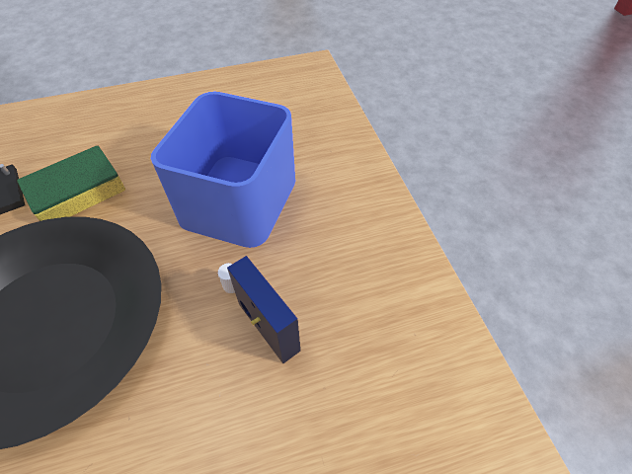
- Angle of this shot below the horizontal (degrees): 54
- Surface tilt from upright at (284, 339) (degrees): 0
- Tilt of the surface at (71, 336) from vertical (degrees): 90
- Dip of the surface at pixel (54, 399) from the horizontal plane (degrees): 20
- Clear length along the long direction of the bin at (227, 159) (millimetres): 127
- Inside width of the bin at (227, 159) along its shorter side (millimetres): 112
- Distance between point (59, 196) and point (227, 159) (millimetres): 213
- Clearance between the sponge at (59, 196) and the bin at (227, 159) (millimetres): 89
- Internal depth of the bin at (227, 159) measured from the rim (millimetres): 103
